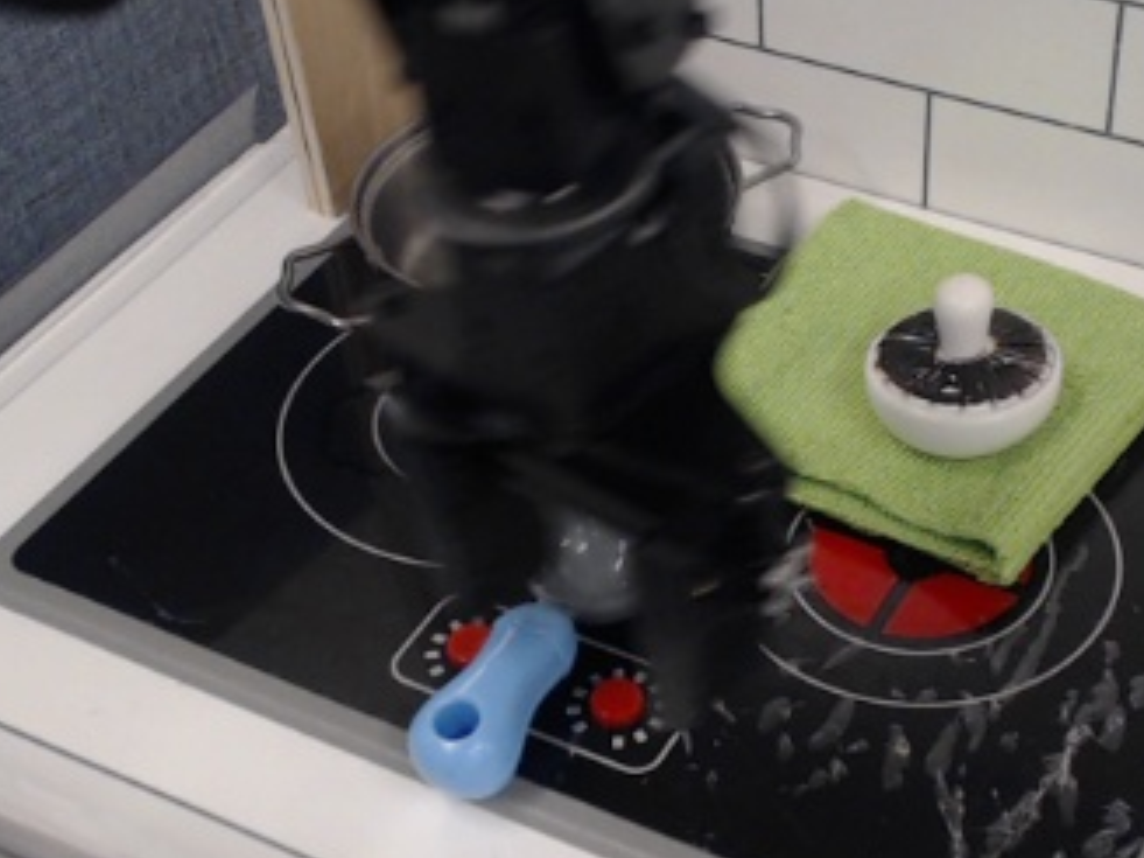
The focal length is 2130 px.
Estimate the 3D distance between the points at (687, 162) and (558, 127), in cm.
3.8
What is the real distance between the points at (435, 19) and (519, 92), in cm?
1.7
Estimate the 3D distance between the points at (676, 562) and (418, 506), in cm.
7.4
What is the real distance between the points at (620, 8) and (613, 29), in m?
0.003
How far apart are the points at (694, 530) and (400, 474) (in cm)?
7.7
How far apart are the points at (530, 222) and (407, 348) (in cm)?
7.7
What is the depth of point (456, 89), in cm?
34.5
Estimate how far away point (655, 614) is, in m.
0.40
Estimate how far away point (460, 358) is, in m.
0.40
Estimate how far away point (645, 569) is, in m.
0.39
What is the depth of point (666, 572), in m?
0.39
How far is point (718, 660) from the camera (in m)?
0.42
